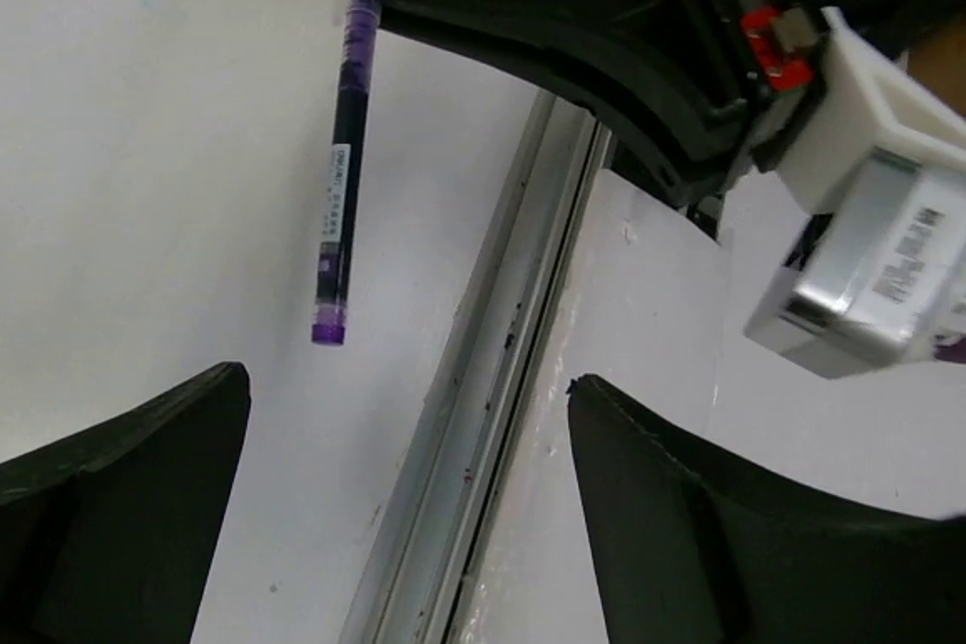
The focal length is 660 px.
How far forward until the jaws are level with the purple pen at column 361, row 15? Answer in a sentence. The approach-axis offset between the TCP and the purple pen at column 361, row 15 is 114 mm.
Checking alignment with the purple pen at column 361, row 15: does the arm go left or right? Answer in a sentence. To line up with the purple pen at column 361, row 15, the gripper must shift left.
